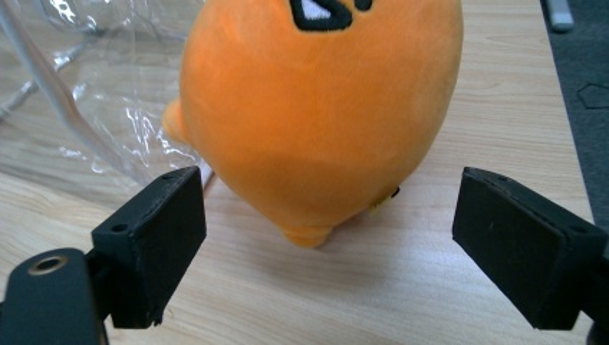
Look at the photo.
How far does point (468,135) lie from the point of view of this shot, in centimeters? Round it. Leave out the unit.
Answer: 21
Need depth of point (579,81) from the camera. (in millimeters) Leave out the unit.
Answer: 1062
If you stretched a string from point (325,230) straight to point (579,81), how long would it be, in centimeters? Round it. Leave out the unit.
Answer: 135
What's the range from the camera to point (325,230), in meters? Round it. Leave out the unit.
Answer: 0.16
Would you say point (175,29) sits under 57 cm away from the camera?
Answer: yes
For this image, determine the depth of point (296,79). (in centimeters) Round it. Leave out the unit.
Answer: 11
